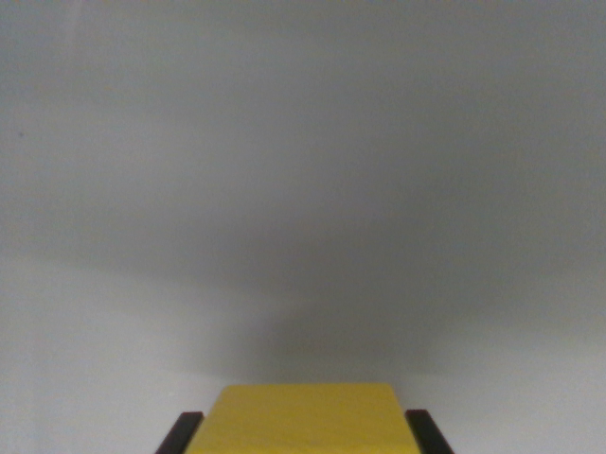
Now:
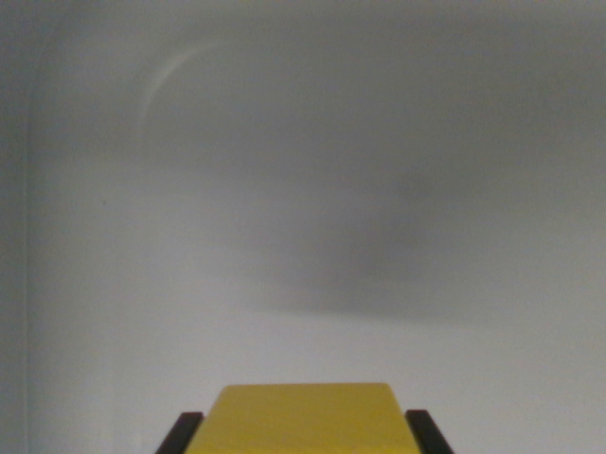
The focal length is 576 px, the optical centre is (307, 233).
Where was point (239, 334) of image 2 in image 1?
[212, 316]
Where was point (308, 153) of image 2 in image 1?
[310, 65]
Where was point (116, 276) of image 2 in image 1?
[42, 234]
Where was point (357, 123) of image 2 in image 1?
[379, 22]
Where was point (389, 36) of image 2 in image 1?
out of view
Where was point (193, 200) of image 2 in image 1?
[149, 128]
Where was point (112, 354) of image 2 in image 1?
[36, 342]
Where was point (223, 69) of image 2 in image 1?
out of view
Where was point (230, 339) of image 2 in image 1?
[200, 322]
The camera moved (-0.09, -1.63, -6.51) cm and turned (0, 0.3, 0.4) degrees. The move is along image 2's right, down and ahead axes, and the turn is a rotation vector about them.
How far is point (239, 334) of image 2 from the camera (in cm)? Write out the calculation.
Match in image 1: (212, 316)
Lens distortion: small
Without the rotation = (212, 316) rotated by (0, -0.3, -0.4) degrees = (209, 317)
Shift in x = 209 - 239 = -30 px
Pixels from centre = 209 - 307 = -98 px
Depth = (focal length * move right - pixels from centre * move ahead) / shift = (576 * (-0.09) - (-98) * (-6.51)) / (-30) = (-51.84 - 637.98) / (-30) = -689.82 / (-30) = 23.0 cm
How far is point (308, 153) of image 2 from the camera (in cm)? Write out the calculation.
Match in image 1: (310, 65)
Lens distortion: small
Without the rotation = (310, 65) rotated by (0, -0.3, -0.4) degrees = (306, 65)
Shift in y = 65 - 153 = -88 px
Pixels from centre = 65 - 233 = -168 px
Depth = (focal length * move down - pixels from centre * move ahead) / shift = (576 * (-1.63) - (-168) * (-6.51)) / (-88) = (-938.88 - 1093.68) / (-88) = -2032.56 / (-88) = 23.1 cm
